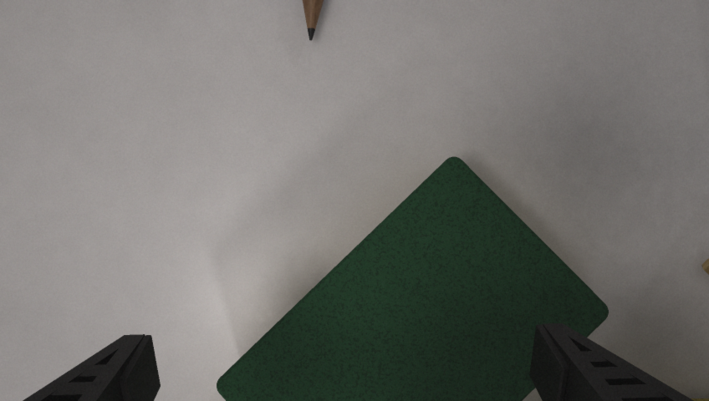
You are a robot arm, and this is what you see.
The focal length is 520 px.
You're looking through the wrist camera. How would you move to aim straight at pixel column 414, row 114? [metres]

The move is 0.030 m right and 0.036 m up.

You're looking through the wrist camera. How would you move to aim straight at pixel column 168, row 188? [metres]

The move is 0.072 m left and 0.007 m up.

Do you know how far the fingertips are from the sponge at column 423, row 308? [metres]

roughly 0.056 m

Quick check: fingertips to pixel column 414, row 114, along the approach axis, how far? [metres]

About 0.107 m.

